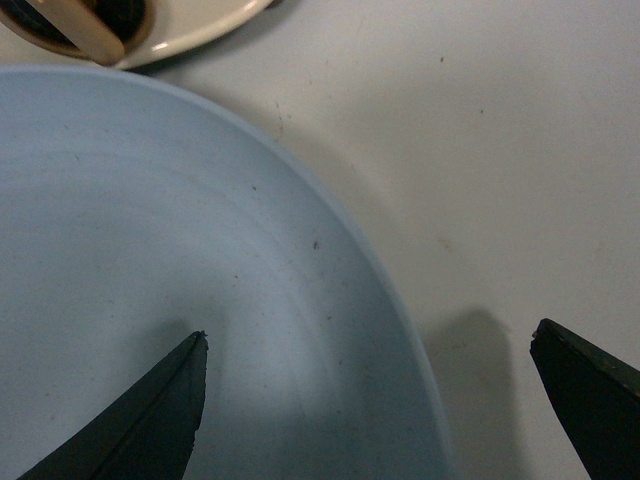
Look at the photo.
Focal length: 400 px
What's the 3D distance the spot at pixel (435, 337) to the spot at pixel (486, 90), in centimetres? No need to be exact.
I get 9 cm.

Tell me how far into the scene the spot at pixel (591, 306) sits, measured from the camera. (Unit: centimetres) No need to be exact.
The depth is 11 cm.

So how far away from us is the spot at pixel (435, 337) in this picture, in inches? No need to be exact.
4 in.

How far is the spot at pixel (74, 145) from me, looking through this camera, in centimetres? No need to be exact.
Roughly 13 cm.

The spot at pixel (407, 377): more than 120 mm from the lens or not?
no

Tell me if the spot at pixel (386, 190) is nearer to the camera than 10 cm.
no

